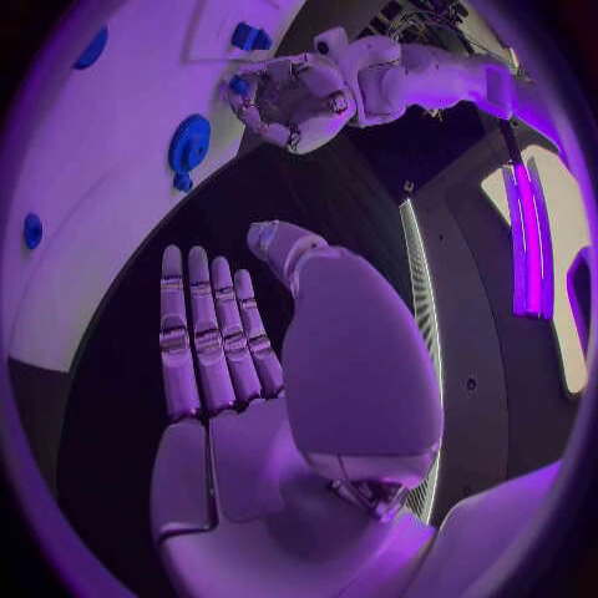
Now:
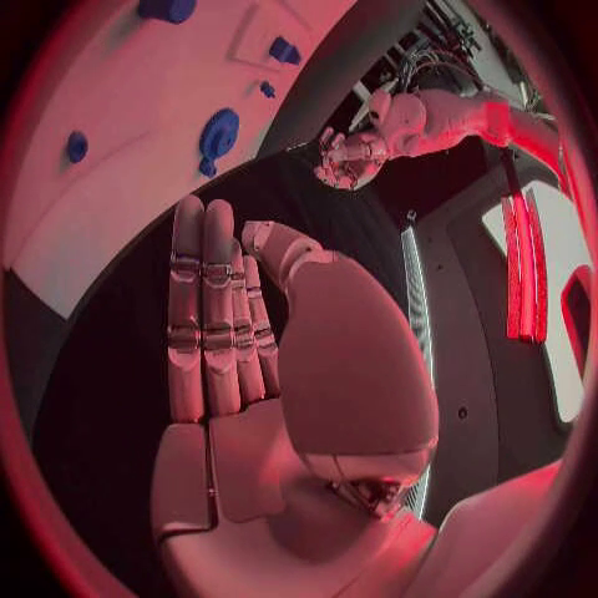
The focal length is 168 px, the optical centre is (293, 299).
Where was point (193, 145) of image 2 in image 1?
[162, 164]
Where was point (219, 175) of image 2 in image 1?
[197, 185]
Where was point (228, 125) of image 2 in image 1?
[197, 133]
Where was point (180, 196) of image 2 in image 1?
[159, 218]
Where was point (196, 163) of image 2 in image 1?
[169, 181]
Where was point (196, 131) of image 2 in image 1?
[162, 151]
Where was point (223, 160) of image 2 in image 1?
[199, 169]
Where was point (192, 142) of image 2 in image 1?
[160, 162]
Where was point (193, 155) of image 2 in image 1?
[164, 174]
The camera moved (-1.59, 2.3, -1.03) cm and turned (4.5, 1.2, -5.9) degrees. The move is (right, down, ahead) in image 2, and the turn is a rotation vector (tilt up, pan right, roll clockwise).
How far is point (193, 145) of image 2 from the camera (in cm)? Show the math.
In image 1: (162, 164)
Lens distortion: too large to triangulate
Estimated depth ≈ 14.1 cm
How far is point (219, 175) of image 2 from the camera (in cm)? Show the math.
In image 1: (197, 185)
Lens distortion: too large to triangulate
Estimated depth ≈ 24.3 cm
